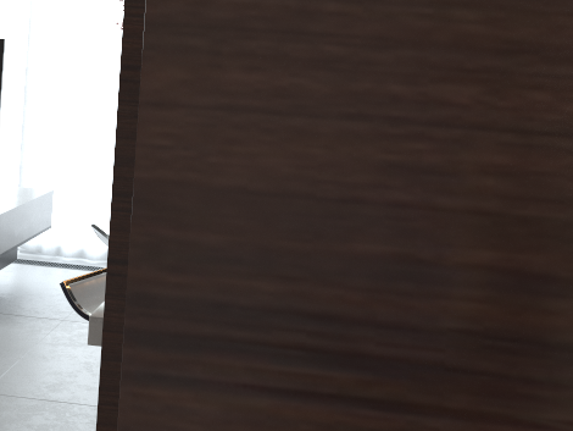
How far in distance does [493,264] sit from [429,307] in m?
0.03

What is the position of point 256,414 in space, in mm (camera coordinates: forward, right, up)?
(509, -14, -89)

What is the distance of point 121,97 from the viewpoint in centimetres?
219

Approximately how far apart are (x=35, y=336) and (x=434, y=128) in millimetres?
4507

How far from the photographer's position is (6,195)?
5.35 metres

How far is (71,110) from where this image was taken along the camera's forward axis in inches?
247

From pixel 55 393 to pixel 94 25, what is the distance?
8.87ft

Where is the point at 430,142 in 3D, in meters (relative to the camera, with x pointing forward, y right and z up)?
(0.48, 0.06, 0.03)

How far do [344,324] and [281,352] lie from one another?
0.03m

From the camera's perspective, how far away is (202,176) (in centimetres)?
49

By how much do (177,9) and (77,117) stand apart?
5.97 m

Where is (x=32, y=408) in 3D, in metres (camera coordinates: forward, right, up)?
(3.93, -0.91, -0.68)

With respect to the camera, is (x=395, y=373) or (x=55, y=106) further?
(x=55, y=106)

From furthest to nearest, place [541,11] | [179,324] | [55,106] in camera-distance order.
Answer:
1. [55,106]
2. [179,324]
3. [541,11]

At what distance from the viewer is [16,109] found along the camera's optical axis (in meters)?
6.32

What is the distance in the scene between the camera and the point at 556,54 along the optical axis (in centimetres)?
48

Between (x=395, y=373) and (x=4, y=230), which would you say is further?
(x=4, y=230)

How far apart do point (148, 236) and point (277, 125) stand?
0.26 feet

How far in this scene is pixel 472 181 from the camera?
0.49 meters

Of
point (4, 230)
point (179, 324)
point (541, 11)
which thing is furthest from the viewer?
point (4, 230)

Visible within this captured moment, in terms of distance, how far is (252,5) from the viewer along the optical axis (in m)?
0.48

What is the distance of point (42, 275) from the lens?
5.95 metres
